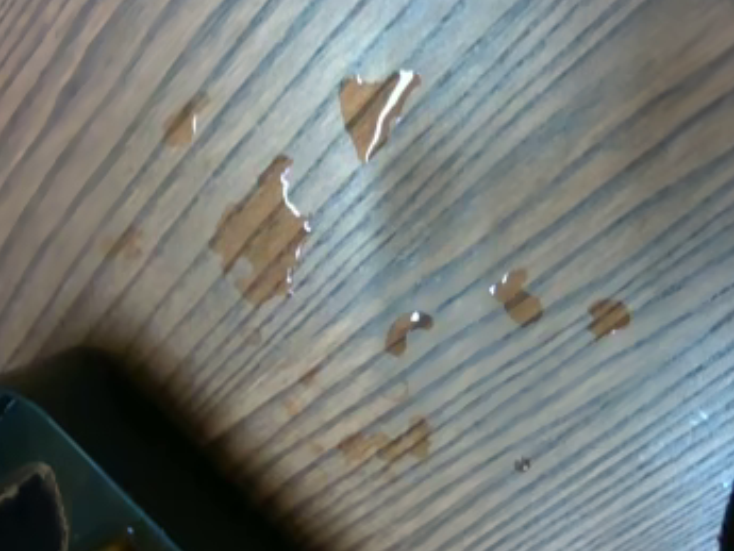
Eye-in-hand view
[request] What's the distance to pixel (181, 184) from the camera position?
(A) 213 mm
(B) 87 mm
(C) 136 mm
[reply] A
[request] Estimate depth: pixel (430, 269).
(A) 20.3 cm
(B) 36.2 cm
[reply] A
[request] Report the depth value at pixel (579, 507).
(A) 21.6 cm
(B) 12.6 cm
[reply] A
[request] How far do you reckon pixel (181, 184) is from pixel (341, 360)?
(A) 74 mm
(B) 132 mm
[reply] A
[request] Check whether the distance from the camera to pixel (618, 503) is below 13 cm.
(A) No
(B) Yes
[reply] A
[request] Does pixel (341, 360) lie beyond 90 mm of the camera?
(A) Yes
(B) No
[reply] A
